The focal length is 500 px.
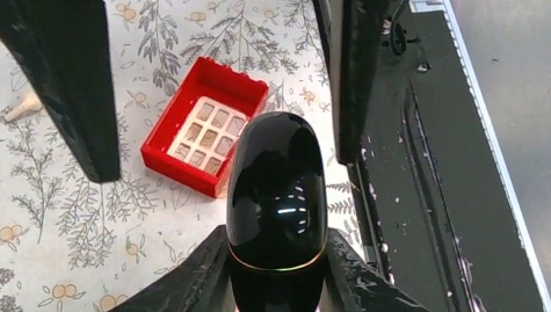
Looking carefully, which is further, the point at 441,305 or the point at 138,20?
the point at 138,20

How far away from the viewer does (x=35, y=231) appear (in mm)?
374

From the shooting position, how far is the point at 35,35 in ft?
0.34

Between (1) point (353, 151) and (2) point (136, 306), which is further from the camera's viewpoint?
(1) point (353, 151)

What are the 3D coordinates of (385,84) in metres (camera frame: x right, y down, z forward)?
(0.102, -0.066, 0.460)

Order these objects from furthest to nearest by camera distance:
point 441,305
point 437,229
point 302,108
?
point 302,108 > point 437,229 > point 441,305

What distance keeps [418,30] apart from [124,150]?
298mm

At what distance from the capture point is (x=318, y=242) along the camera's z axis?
10.9 cm

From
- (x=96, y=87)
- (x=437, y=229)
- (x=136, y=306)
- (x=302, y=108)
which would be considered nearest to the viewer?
(x=136, y=306)

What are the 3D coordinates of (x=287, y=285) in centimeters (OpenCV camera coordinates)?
(0.3, 2.8, 10.6)

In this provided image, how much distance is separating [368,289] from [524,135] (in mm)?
420

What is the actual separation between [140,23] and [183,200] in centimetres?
17.7

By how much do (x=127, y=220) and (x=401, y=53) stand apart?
0.29 meters

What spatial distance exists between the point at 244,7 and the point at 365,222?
9.25 inches

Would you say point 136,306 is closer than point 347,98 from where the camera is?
Yes

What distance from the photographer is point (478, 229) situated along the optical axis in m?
0.41

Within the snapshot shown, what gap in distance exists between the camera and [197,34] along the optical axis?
0.47 metres

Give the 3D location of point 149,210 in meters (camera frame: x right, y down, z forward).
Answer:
(-0.098, 0.043, 0.390)

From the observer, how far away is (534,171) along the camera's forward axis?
438 millimetres

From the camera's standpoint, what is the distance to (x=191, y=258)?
113 millimetres

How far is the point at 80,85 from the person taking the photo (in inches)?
4.73

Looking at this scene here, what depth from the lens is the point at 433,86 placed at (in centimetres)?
46.4

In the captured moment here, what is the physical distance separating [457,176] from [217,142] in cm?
20.8
